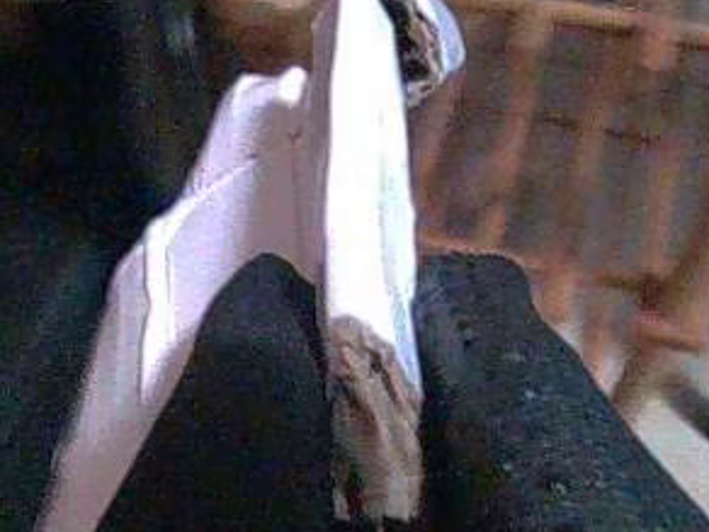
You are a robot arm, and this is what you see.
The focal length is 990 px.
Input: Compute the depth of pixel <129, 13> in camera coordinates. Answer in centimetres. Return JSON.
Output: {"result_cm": 41.5}
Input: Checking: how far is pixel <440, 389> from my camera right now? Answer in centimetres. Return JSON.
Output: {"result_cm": 7.3}
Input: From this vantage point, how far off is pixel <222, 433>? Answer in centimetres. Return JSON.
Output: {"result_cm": 6.7}
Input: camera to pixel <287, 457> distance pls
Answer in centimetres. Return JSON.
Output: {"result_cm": 6.5}
